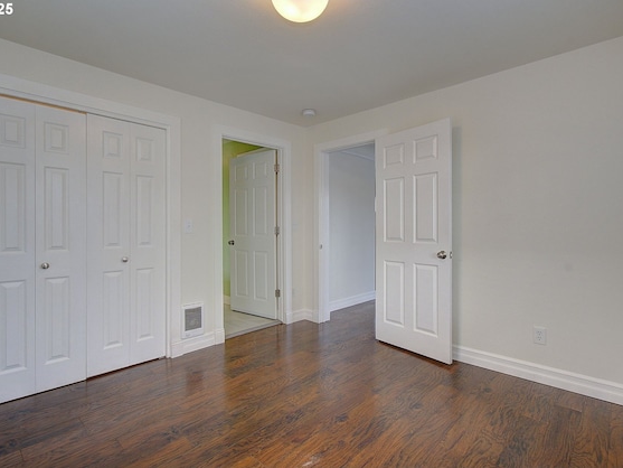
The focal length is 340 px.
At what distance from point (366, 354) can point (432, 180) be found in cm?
166

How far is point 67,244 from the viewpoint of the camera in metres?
2.55

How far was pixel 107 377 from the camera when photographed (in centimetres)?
267

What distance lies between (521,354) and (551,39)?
7.35ft

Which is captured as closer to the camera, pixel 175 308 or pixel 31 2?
pixel 31 2

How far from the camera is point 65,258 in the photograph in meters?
2.54

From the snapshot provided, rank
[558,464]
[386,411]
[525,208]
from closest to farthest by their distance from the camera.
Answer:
[558,464], [386,411], [525,208]

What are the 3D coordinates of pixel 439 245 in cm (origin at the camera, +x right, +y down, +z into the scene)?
(108, 10, 285)

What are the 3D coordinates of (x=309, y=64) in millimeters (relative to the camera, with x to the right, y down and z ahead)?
(-15, -1282, 2562)

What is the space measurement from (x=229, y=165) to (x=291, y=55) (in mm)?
2520

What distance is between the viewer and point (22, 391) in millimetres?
2372

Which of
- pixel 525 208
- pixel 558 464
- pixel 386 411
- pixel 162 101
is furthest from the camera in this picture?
pixel 162 101

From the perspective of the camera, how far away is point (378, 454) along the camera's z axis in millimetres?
1732

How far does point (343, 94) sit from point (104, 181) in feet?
7.12

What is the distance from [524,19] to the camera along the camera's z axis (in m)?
1.97

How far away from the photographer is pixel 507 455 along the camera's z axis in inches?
67.1

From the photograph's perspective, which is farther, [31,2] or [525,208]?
[525,208]

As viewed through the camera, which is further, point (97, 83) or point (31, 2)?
point (97, 83)

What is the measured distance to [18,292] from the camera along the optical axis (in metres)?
2.35

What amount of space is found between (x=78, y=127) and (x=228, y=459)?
251 centimetres

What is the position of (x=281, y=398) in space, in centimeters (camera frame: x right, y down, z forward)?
(-20, 112, 231)

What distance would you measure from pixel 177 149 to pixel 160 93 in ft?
1.61

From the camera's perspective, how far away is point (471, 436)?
187 cm
